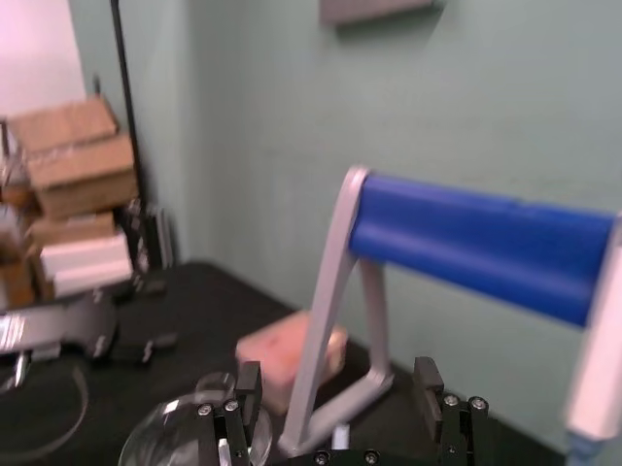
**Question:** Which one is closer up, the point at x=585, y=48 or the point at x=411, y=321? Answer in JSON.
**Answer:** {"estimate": "point at x=585, y=48"}

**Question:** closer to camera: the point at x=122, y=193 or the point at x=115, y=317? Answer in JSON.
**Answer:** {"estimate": "point at x=115, y=317"}

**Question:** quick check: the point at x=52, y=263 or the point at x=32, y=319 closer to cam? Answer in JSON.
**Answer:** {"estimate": "point at x=32, y=319"}

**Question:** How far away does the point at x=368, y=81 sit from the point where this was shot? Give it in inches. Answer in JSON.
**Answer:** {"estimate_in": 30.0}

